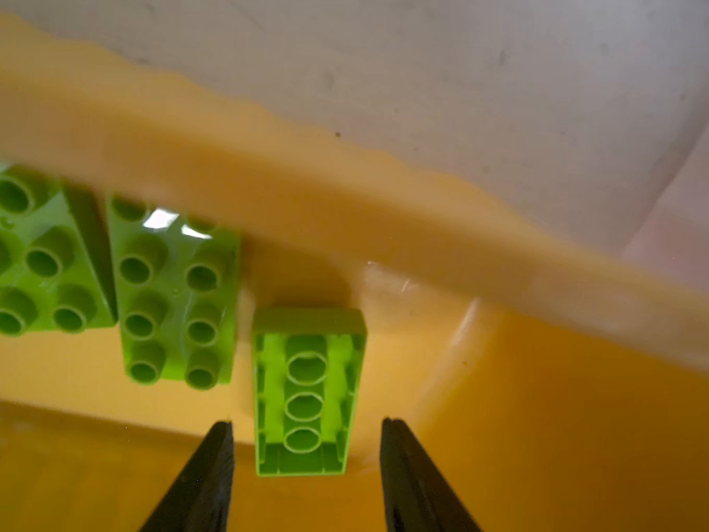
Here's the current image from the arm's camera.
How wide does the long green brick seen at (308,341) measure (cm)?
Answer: 3.1 centimeters
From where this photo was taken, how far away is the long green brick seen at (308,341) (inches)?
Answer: 3.8 inches
